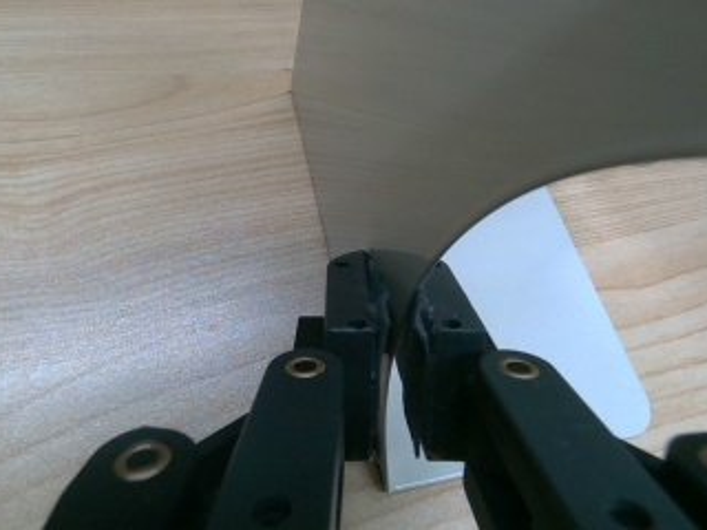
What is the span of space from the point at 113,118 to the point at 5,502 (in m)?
0.111

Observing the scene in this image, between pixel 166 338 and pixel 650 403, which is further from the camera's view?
pixel 650 403

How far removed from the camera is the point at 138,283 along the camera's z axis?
0.126m

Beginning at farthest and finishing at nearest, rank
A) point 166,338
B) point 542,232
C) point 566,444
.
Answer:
1. point 542,232
2. point 166,338
3. point 566,444

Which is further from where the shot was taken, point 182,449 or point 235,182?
point 235,182

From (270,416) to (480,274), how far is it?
0.346 ft

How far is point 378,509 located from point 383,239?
66 mm

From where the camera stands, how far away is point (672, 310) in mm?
164

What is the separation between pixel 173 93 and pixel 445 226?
0.126 metres

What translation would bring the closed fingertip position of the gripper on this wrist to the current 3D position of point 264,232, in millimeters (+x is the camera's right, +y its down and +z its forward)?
(-32, -17, 29)

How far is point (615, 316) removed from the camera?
15.7 centimetres

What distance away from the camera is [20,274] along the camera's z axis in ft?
0.395

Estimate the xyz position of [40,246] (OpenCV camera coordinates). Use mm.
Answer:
(-84, -5, 125)

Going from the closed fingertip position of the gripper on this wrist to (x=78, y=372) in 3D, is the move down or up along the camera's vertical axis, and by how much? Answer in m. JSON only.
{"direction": "down", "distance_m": 0.018}

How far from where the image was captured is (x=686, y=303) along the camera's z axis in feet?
0.547

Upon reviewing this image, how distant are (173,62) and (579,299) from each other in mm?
161

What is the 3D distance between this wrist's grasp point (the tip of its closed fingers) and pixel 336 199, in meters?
0.027

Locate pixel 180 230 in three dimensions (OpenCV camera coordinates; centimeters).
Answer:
(-5.0, -1.0, 13.7)

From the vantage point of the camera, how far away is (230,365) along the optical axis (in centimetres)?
12.2

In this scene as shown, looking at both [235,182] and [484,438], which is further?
[235,182]

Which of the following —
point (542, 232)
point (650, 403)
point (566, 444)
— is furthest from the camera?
point (542, 232)

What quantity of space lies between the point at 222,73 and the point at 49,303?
9.9 cm

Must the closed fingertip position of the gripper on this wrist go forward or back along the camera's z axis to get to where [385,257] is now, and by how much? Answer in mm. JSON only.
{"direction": "back", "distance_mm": 21}

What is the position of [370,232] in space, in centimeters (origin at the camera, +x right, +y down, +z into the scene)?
(0.3, -0.6, 9.7)

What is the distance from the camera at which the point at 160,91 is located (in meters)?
0.160

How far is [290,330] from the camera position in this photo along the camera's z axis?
130mm

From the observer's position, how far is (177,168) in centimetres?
14.7
